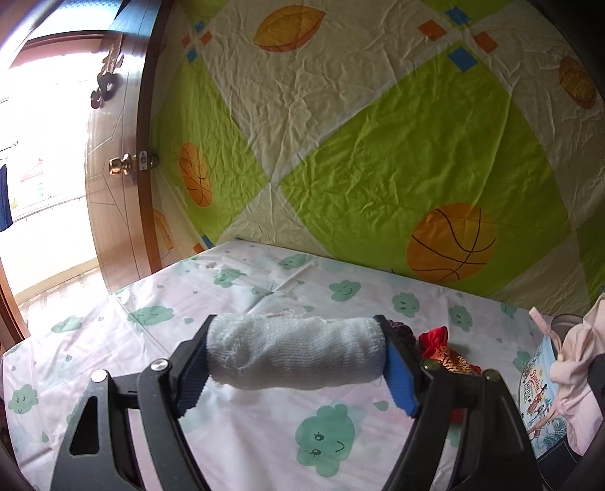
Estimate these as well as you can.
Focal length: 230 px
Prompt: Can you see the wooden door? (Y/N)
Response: Y

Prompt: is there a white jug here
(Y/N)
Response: N

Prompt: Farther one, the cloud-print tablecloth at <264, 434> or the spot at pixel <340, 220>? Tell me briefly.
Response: It would be the spot at pixel <340, 220>.

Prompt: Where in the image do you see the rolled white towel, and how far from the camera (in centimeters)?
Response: <295, 353>, 9 centimeters

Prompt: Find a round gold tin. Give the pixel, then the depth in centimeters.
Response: This photo doesn't show any round gold tin.

